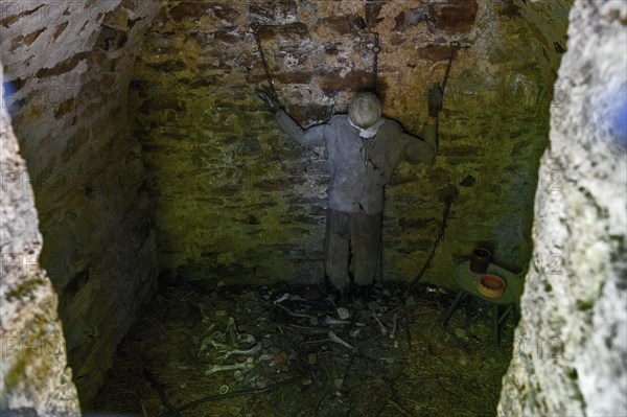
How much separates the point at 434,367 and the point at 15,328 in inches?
118

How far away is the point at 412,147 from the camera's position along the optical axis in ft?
11.9

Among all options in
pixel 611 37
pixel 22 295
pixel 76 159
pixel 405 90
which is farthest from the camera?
pixel 405 90

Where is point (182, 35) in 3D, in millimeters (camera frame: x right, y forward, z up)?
(-845, 3463, 1117)

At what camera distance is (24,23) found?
6.72 ft

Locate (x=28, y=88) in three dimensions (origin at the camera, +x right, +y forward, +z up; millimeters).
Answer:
(-1281, 2418, 540)

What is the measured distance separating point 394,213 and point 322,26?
1.46 metres

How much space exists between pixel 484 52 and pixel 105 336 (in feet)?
10.0

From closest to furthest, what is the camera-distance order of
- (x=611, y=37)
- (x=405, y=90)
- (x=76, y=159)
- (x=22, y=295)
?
(x=611, y=37)
(x=22, y=295)
(x=76, y=159)
(x=405, y=90)

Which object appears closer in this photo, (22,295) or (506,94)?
(22,295)

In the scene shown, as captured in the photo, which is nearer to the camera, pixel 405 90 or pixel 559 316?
pixel 559 316

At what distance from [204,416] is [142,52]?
7.66 feet

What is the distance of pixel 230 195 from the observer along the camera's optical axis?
13.3 ft

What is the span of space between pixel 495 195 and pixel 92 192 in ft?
9.12

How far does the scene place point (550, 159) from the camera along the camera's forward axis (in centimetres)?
122

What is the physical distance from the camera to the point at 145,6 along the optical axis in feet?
10.2

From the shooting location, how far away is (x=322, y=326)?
12.9ft

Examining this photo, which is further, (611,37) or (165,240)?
(165,240)

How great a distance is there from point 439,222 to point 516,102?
1.02m

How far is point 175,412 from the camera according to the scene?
3.26 m

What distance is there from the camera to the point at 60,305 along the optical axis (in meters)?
2.92

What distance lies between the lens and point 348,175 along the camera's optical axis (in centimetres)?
365

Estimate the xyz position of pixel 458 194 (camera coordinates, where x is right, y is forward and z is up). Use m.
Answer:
(1.07, 3.98, 0.10)
